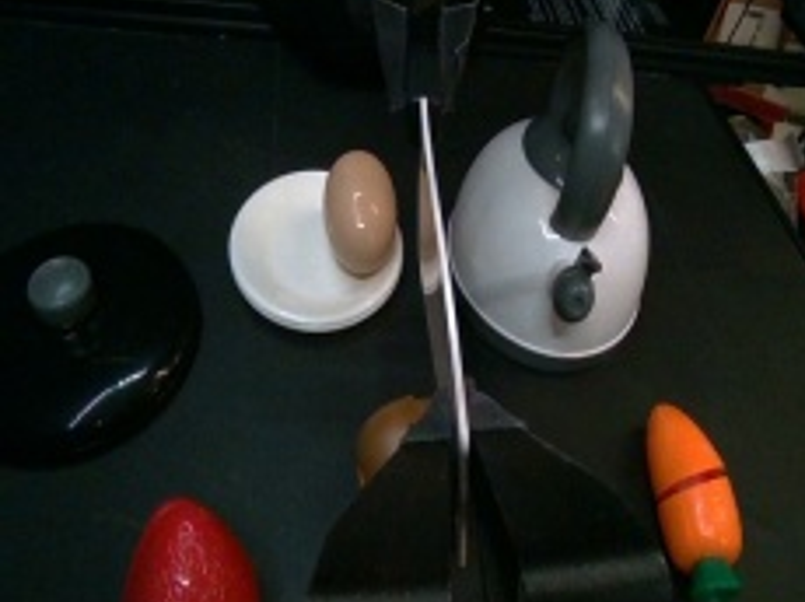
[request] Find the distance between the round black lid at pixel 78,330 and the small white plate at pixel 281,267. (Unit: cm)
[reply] approximately 11.2 cm
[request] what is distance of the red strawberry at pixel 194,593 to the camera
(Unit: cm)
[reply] approximately 20.2 cm
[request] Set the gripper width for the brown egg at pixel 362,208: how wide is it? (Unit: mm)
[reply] approximately 43 mm
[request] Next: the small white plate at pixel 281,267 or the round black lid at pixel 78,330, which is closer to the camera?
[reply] the round black lid
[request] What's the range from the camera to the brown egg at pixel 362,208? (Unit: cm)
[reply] approximately 32.7 cm
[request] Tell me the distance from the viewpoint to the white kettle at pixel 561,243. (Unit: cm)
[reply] approximately 30.4 cm
